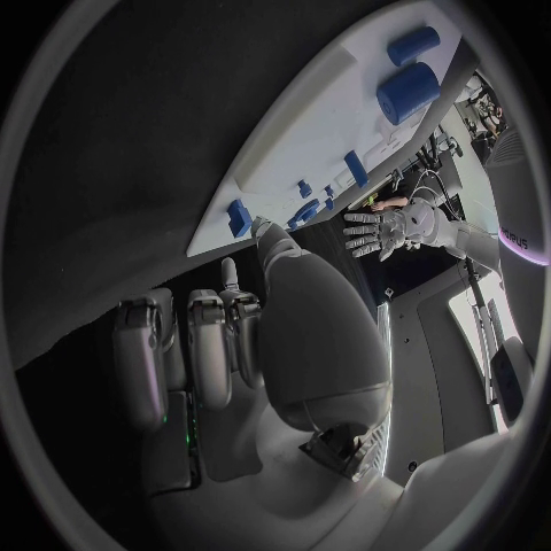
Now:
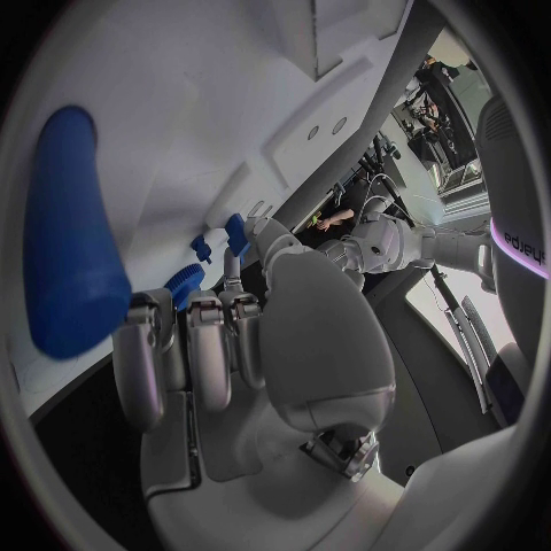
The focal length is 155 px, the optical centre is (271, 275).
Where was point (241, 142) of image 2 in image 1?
[359, 153]
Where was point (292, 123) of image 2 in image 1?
[375, 147]
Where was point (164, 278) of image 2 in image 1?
[308, 199]
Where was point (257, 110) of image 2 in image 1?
[367, 145]
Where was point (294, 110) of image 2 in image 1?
[377, 142]
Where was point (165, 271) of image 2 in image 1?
[312, 195]
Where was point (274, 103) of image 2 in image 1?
[372, 142]
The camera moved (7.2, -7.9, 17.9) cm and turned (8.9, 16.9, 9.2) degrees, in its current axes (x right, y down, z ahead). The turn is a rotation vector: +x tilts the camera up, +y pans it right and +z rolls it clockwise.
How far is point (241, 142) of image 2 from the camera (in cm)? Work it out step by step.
Same point in image 1: (359, 153)
Lens distortion: too large to triangulate
Estimated depth ≈ 8.0 cm
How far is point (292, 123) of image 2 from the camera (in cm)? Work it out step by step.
Same point in image 1: (375, 147)
Lens distortion: too large to triangulate
Estimated depth ≈ 9.3 cm
